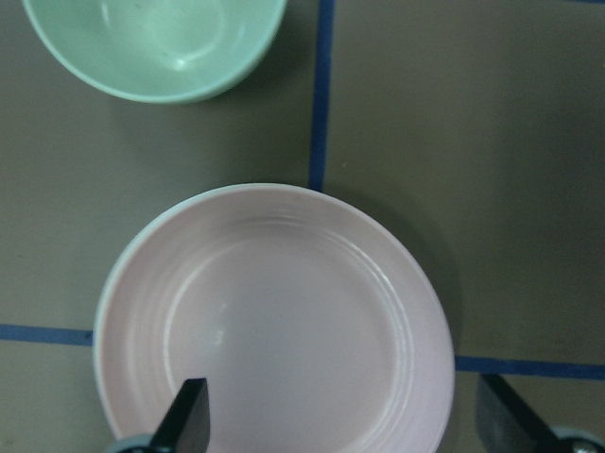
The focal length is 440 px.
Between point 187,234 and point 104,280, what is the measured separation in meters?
0.067

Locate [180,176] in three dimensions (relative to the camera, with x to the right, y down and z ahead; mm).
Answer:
(-78, -33, 274)

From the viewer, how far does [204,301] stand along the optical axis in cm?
26.9

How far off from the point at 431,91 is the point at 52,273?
10.37 inches

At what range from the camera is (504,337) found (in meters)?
0.278

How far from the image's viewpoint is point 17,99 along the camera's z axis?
0.272 metres

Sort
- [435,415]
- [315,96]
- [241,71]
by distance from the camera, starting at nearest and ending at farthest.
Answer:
[241,71], [435,415], [315,96]

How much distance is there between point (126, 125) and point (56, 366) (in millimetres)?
159

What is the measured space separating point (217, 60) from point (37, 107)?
11.8 centimetres

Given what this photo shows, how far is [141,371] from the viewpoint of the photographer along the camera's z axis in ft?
0.866

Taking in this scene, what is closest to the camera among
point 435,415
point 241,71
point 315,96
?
point 241,71

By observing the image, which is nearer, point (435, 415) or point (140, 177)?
point (435, 415)

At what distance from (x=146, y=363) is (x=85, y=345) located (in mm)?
45

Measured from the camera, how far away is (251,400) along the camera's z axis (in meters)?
0.271

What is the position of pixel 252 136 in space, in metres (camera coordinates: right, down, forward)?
(-0.032, -0.057, 0.273)

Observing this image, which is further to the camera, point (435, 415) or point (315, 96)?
point (315, 96)

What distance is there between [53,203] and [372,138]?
0.204 metres

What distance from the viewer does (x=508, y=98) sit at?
272 mm

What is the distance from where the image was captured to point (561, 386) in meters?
0.279

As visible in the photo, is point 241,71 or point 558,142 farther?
point 558,142

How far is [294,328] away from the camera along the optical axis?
0.270m

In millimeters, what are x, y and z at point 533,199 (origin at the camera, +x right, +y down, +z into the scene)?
(143, -18, 275)

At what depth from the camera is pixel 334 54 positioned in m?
0.271
